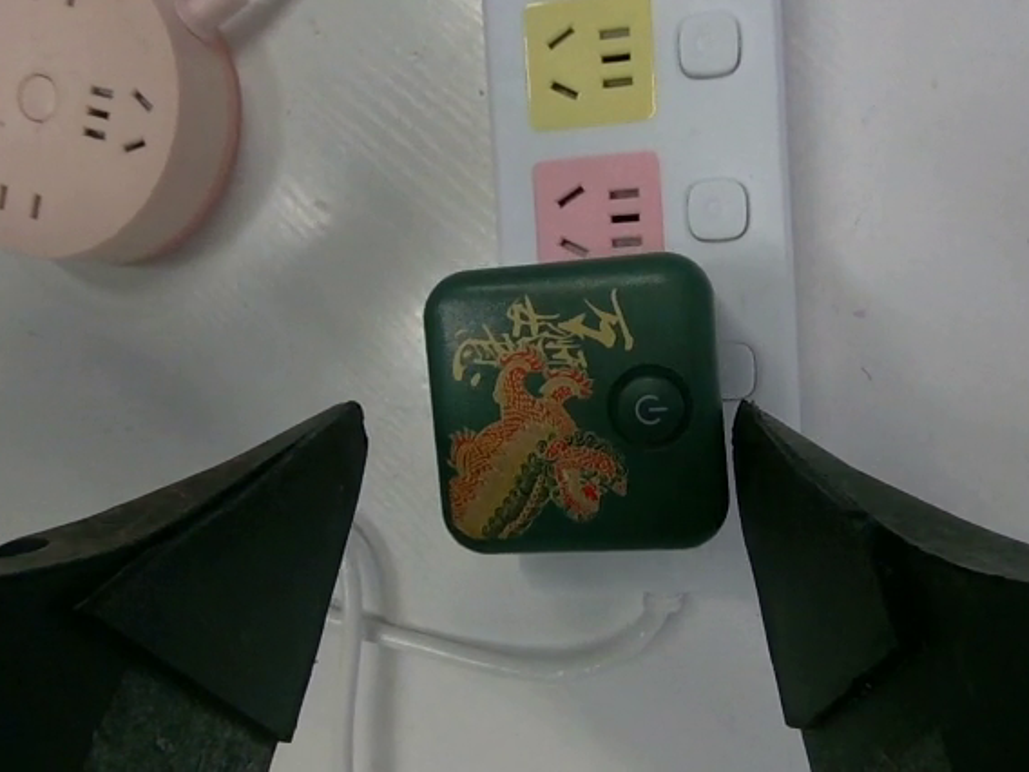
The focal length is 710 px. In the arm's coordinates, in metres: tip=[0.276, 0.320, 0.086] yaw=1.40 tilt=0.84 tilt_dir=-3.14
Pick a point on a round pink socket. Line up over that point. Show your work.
Round pink socket: at (86, 104)
Spot straight below the gripper: (545, 422)
Error right in the image ≈ -0.154 m
Error up in the image ≈ 0.085 m
Image right, in the arm's axes = (cos(yaw), sin(yaw)) = (cos(1.40), sin(1.40)) = (0.170, 0.985)
Image up, in the arm's axes = (-sin(yaw), cos(yaw)) = (-0.985, 0.170)
Move = error right × image right + error up × image up = -0.154 × (0.170, 0.985) + 0.085 × (-0.985, 0.170) = (-0.110, -0.137) m
Goal = tip + move = (0.276, 0.320) + (-0.110, -0.137) = (0.166, 0.183) m
Length of the move = √((-0.110)² + (-0.137)²) = 0.176 m
Lined up before the move (within 0.02 m)? 0.176 ≥ 0.02, so no
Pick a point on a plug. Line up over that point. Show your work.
Plug: at (575, 401)
Spot straight below the gripper: (545, 422)
Error right in the image ≈ 0.009 m
Error up in the image ≈ 0.007 m
Image right, in the arm's axes = (cos(yaw), sin(yaw)) = (cos(1.40), sin(1.40)) = (0.170, 0.985)
Image up, in the arm's axes = (-sin(yaw), cos(yaw)) = (-0.985, 0.170)
Move = error right × image right + error up × image up = 0.009 × (0.170, 0.985) + 0.007 × (-0.985, 0.170) = (-0.005, 0.010) m
Goal = tip + move = (0.276, 0.320) + (-0.005, 0.010) = (0.271, 0.330) m
Length of the move = √((-0.005)² + 0.010²) = 0.011 m
Lined up before the move (within 0.02 m)? 0.011 < 0.02, so yes
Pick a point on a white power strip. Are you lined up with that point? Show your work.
White power strip: at (758, 120)
Spot straight below the gripper: (545, 422)
Error right in the image ≈ 0.045 m
Error up in the image ≈ 0.071 m
Image right, in the arm's axes = (cos(yaw), sin(yaw)) = (cos(1.40), sin(1.40)) = (0.170, 0.985)
Image up, in the arm's axes = (-sin(yaw), cos(yaw)) = (-0.985, 0.170)
Move = error right × image right + error up × image up = 0.045 × (0.170, 0.985) + 0.071 × (-0.985, 0.170) = (-0.062, 0.056) m
Goal = tip + move = (0.276, 0.320) + (-0.062, 0.056) = (0.214, 0.376) m
Length of the move = √((-0.062)² + 0.056²) = 0.084 m
Lined up (within 0.02 m)? 0.084 ≥ 0.02, so no
